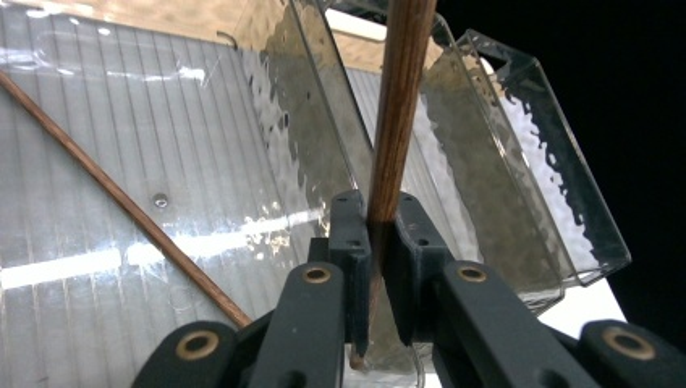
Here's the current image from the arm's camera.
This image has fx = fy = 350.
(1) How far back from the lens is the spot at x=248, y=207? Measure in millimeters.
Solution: I'd say 223 millimeters.
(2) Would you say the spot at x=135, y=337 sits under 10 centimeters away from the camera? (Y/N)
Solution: N
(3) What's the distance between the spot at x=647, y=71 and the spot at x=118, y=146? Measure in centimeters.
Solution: About 116.9 centimeters, straight-line.
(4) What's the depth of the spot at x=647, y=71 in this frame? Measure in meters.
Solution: 0.885 meters from the camera.
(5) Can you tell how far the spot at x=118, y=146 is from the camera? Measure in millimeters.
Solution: That's 192 millimeters.
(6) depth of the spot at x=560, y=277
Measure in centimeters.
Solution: Maybe 26.9 centimeters.
